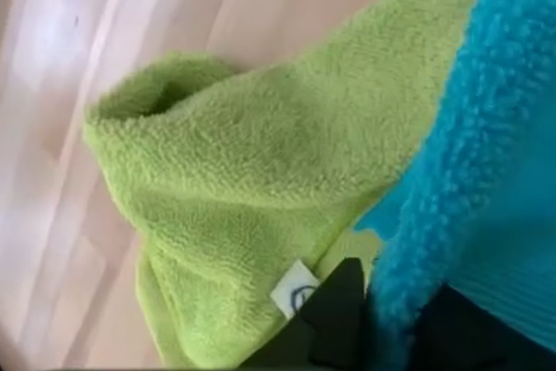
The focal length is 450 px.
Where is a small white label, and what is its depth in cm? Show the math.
Pixel: (293, 290)
Opposite edges: (279, 307), (309, 269)
Apparent size = sqrt((309 - 279)**2 + (307 - 269)**2) = 48 px
Real size ~ 2.0 cm
Depth = focal length * real size / apparent size = 450 * 2.0 / 48 = 18.8 cm
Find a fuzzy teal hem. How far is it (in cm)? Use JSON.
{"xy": [436, 240], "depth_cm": 7.7}
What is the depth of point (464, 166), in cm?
7.8
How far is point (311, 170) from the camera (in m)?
0.164
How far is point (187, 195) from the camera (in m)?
0.160
